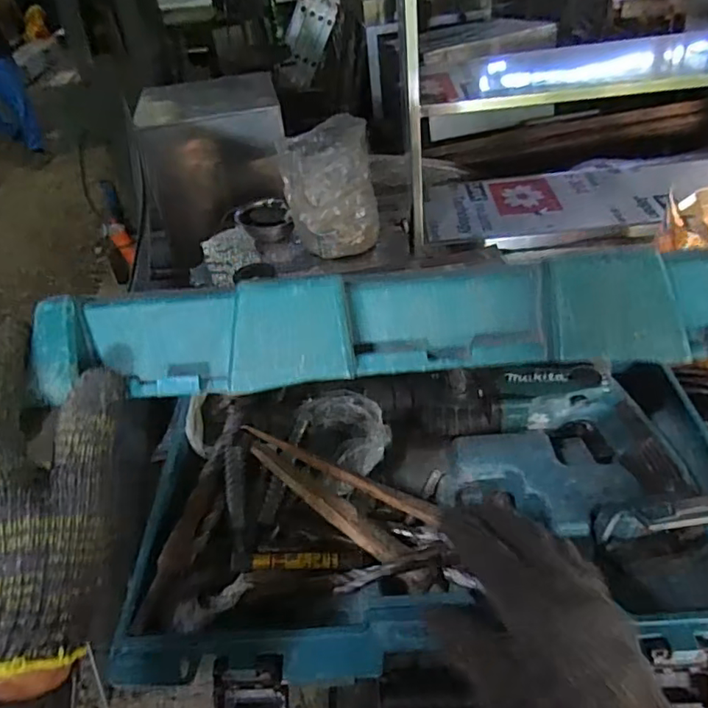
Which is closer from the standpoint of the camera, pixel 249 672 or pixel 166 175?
pixel 249 672

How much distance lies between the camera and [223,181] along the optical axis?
1641 millimetres

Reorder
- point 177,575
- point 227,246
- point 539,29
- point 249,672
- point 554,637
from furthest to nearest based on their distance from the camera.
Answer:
point 539,29 → point 227,246 → point 177,575 → point 249,672 → point 554,637

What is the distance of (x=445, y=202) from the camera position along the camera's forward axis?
126.2cm

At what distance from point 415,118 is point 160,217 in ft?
3.221

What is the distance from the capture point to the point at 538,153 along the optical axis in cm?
153.1

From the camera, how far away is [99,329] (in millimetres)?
314

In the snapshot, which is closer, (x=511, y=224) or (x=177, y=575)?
(x=177, y=575)

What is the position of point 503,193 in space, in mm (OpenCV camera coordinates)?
(342, -367, 1285)

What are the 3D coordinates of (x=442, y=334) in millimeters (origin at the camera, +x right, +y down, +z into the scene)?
(49, -11, 311)

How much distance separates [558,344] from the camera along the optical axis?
0.940 feet

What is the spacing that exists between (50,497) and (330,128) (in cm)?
102.4

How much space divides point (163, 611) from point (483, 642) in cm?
24.8

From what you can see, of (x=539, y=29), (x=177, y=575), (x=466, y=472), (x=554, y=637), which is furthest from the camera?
(x=539, y=29)

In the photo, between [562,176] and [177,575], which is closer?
[177,575]

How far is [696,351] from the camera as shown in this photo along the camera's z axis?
11.62 inches

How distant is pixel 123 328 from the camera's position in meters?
0.315

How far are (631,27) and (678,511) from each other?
197.7cm

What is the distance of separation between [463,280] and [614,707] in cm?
22.5

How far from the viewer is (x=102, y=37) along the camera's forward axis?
2.267m

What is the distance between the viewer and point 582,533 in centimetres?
44.1

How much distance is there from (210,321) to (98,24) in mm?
2493

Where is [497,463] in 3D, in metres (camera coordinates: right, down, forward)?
(0.128, 0.097, 0.497)
